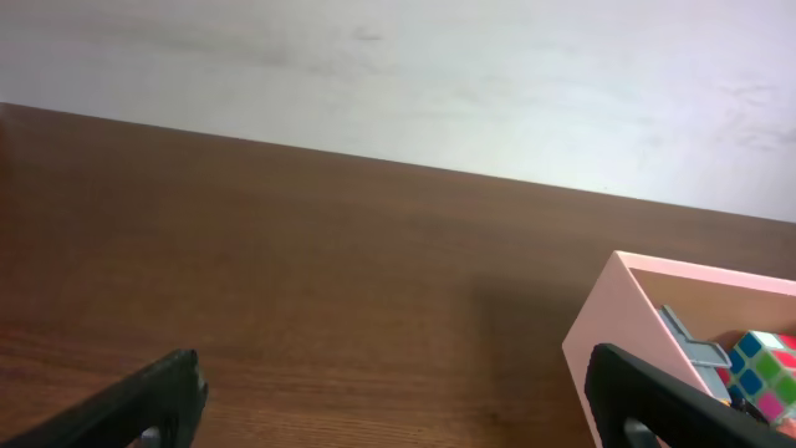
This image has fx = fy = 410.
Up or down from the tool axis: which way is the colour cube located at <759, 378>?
down

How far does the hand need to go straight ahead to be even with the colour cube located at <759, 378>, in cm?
14.5

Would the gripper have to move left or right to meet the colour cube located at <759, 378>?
right

